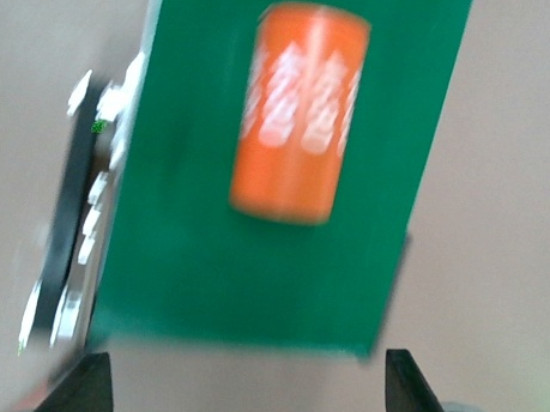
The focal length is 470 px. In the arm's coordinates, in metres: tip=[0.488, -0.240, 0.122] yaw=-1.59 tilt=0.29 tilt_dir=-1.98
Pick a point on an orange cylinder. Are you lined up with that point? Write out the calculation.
Orange cylinder: pixel (309, 46)
Where the gripper would land: (223, 288)
Error right in the image ≈ 0.037 m
Error up in the image ≈ 0.113 m
Image right, in the arm's axes = (cos(yaw), sin(yaw)) = (cos(-1.59), sin(-1.59)) = (-0.019, -1.000)
Image up, in the arm's axes = (-sin(yaw), cos(yaw)) = (1.000, -0.019)
Move = error right × image right + error up × image up = 0.037 × (-0.019, -1.000) + 0.113 × (1.000, -0.019) = (0.112, -0.039) m
Goal = tip + move = (0.488, -0.240) + (0.112, -0.039) = (0.600, -0.279) m
Length of the move = √(0.112² + (-0.039)²) = 0.119 m
Lined up (within 0.02 m)? 0.119 ≥ 0.02, so no
